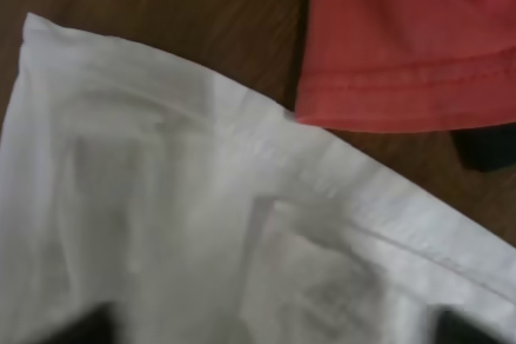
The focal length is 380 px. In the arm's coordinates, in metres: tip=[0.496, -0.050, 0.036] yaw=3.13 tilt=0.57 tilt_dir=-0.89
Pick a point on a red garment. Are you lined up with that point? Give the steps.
Red garment: at (447, 50)
Going straight down, the gripper lands at: (319, 282)
Offset right in the image ≈ 0.040 m
Offset up in the image ≈ 0.073 m
Image right, in the arm's axes = (cos(yaw), sin(yaw)) = (cos(3.13), sin(3.13)) = (-1.000, 0.012)
Image up, in the arm's axes = (-sin(yaw), cos(yaw)) = (-0.012, -1.000)
Move = offset right · image right + offset up · image up = 0.040 · (-1.000, 0.012) + 0.073 · (-0.012, -1.000) = (-0.041, -0.073) m
Target = tip + move = (0.496, -0.050) + (-0.041, -0.073) = (0.455, -0.123) m
Distance to move = √((-0.041)² + (-0.073)²) = 0.084 m
Lined up (within 0.02 m)? 0.084 ≥ 0.02, so no
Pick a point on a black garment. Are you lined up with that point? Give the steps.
Black garment: at (500, 146)
Going straight down, the gripper lands at: (319, 282)
Offset right in the image ≈ 0.054 m
Offset up in the image ≈ 0.046 m
Image right, in the arm's axes = (cos(yaw), sin(yaw)) = (cos(3.13), sin(3.13)) = (-1.000, 0.012)
Image up, in the arm's axes = (-sin(yaw), cos(yaw)) = (-0.012, -1.000)
Move = offset right · image right + offset up · image up = 0.054 · (-1.000, 0.012) + 0.046 · (-0.012, -1.000) = (-0.055, -0.045) m
Target = tip + move = (0.496, -0.050) + (-0.055, -0.045) = (0.441, -0.095) m
Distance to move = √((-0.055)² + (-0.045)²) = 0.071 m
Lined up (within 0.02 m)? 0.071 ≥ 0.02, so no
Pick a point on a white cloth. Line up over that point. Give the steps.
White cloth: at (149, 152)
Going straight down, the gripper lands at: (319, 282)
Offset right in the image ≈ -0.075 m
Offset up in the image ≈ 0.047 m
Image right, in the arm's axes = (cos(yaw), sin(yaw)) = (cos(3.13), sin(3.13)) = (-1.000, 0.012)
Image up, in the arm's axes = (-sin(yaw), cos(yaw)) = (-0.012, -1.000)
Move = offset right · image right + offset up · image up = -0.075 · (-1.000, 0.012) + 0.047 · (-0.012, -1.000) = (0.074, -0.048) m
Target = tip + move = (0.496, -0.050) + (0.074, -0.048) = (0.570, -0.098) m
Distance to move = √(0.074² + (-0.048)²) = 0.088 m
Lined up before the move (within 0.02 m)? 0.088 ≥ 0.02, so no
